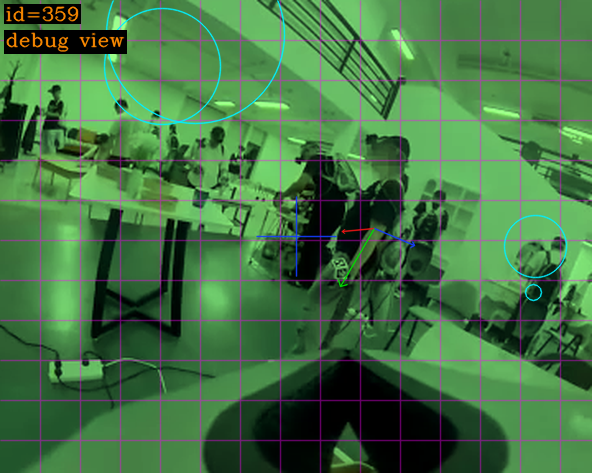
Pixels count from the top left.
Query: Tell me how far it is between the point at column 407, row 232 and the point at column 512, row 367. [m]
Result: I get 0.80 meters.
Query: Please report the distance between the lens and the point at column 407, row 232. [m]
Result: About 1.22 meters from the camera.
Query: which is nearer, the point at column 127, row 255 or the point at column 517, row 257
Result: Looks like the point at column 127, row 255.
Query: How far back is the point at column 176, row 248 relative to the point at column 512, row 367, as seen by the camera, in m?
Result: It's 0.59 meters deeper.
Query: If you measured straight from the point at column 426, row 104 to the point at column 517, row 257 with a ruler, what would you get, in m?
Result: They're about 3.01 meters apart.
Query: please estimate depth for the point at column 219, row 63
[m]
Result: I'd estimate 3.54 meters.
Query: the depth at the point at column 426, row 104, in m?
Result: That's 3.69 meters.
